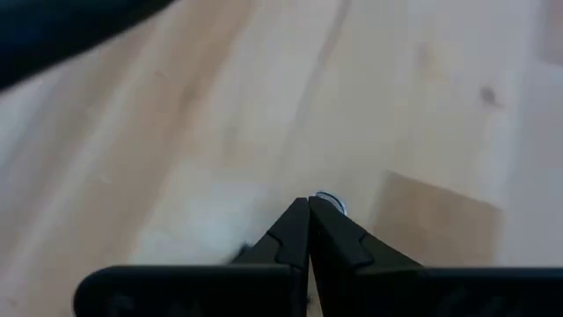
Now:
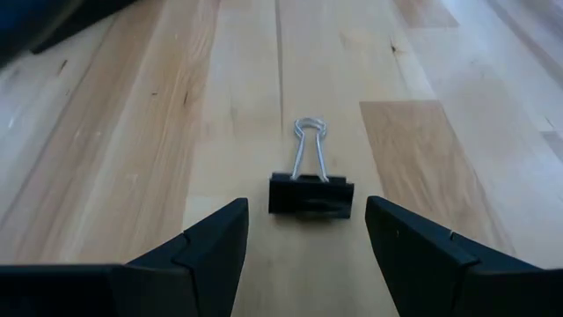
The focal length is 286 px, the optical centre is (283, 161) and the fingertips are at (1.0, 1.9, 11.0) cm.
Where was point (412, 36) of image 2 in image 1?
[532, 78]
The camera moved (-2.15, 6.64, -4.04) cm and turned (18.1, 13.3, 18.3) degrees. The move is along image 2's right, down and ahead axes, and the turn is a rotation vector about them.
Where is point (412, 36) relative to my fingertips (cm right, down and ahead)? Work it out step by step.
In image 1: (532, 78)
Lens distortion: small
With the camera's turn undone = (532, 78) rotated by (-18.1, -13.3, -18.3) degrees = (406, 125)
Disparity in y = 125 - 36 = 89 px
Pixels from centre = 125 - 161 = -36 px
Depth = (focal length * move down - pixels from centre * move ahead) / disparity = (286 * 6.64 - (-36) * (-4.04)) / 89 = (1899.04 - 145.44) / 89 = 1753.6 / 89 = 19.7 cm
Right of the camera: about 9.0 cm
Down from the camera: about -8.8 cm
From the fingertips = (right, down, depth) - fingertips = (9.0, -8.8, 19.7) - (1.0, 1.9, 11.0) = (8.0, -10.7, 8.7) cm
Is that point where the fingertips would close? no
